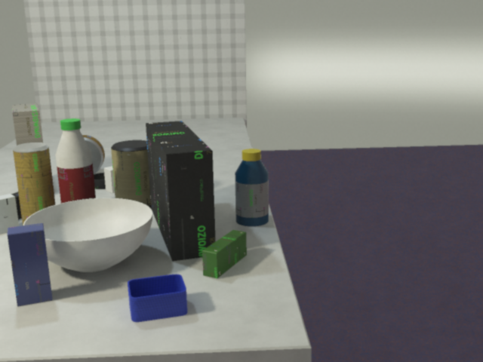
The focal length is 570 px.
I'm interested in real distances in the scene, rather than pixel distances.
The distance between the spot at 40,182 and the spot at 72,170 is 5.6 centimeters.
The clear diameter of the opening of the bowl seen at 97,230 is 16.5 centimeters.
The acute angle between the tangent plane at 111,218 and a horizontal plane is 57°.
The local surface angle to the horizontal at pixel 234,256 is 90°.
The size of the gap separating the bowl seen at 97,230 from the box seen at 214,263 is 8.0 centimeters.
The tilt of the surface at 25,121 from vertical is 0°.
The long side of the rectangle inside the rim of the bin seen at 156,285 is 6.0 centimeters.
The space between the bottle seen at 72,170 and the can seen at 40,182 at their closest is 1.1 centimeters.
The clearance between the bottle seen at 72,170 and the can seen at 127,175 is 6.4 centimeters.
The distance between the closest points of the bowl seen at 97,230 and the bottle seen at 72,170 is 4.8 centimeters.
